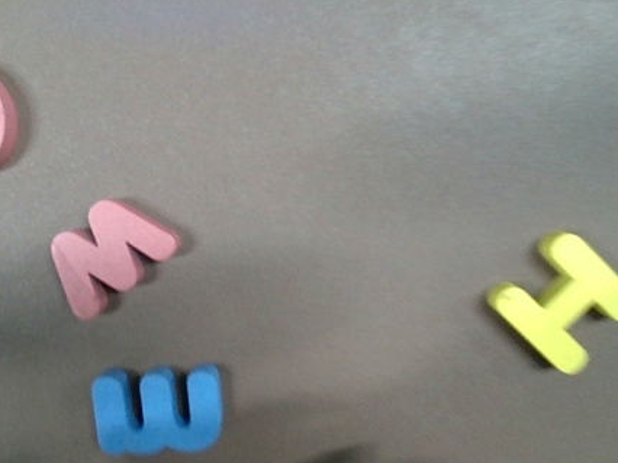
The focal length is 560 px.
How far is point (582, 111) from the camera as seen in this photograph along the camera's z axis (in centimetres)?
16.3

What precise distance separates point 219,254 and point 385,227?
1.90 inches

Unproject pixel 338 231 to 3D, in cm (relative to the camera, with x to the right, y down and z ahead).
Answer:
(0.8, 0.0, 16.3)

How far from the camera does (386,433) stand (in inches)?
6.66

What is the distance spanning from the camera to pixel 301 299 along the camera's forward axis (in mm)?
164

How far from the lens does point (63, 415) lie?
16.4cm

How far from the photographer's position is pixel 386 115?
0.526 feet

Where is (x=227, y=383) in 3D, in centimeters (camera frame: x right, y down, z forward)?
(-2.5, 4.6, 16.5)

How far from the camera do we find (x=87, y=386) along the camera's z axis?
0.535ft

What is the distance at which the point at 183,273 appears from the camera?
16.2 cm

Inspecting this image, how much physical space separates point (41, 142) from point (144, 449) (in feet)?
0.307

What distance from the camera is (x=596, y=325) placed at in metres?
0.169

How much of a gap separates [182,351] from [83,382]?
3.2 cm

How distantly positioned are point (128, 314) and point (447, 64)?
0.377 ft

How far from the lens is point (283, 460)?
168 millimetres

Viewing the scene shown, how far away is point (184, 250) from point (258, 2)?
0.071 metres

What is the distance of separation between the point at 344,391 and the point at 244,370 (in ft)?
0.101

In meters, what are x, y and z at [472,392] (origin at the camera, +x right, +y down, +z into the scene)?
(0.049, 0.048, 0.169)
